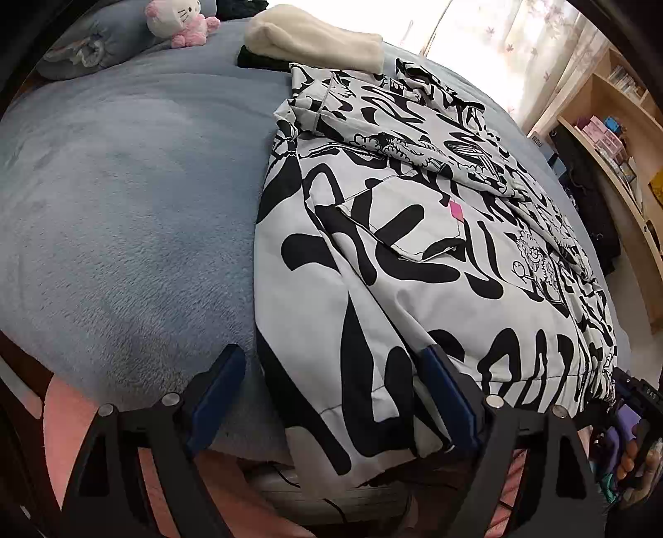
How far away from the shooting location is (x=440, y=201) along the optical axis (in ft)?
0.67

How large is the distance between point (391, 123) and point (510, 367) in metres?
0.31

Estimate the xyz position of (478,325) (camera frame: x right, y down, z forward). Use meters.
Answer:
(0.079, 0.024, 0.118)

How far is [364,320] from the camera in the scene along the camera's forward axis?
10.6cm

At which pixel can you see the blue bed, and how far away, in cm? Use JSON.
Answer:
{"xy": [124, 207], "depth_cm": 12.6}

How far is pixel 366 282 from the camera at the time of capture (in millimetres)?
122

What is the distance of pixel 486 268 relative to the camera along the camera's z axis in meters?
0.18

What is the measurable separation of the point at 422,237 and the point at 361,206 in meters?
0.05

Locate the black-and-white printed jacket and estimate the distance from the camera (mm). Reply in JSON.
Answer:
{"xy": [414, 248], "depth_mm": 155}

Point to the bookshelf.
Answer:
(613, 137)

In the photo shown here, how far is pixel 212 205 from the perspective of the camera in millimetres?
150

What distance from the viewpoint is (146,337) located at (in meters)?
0.10

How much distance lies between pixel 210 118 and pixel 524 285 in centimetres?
34.7

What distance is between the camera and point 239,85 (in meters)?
0.26

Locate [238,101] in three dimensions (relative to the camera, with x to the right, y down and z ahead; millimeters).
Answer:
(-108, -211, 231)

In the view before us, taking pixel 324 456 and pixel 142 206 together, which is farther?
pixel 142 206

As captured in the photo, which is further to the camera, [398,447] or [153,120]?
[153,120]

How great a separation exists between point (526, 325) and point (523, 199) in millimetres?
299

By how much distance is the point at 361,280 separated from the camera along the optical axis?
0.12m
